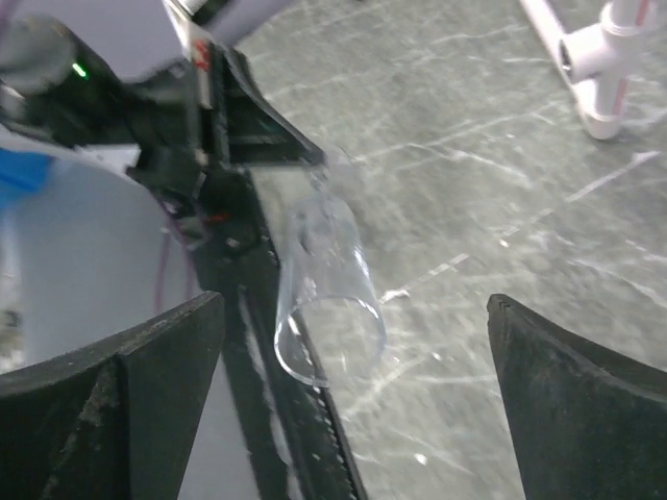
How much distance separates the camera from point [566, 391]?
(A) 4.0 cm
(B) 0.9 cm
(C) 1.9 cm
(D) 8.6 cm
(D)
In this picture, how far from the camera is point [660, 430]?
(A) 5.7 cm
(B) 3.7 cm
(A)
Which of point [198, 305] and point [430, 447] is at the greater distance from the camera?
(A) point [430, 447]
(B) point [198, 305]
(A)
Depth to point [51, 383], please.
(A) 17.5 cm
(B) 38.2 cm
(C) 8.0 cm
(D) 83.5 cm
(C)
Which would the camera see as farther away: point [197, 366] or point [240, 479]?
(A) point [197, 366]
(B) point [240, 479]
(B)
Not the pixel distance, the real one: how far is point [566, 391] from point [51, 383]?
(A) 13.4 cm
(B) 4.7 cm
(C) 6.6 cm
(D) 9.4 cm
(D)
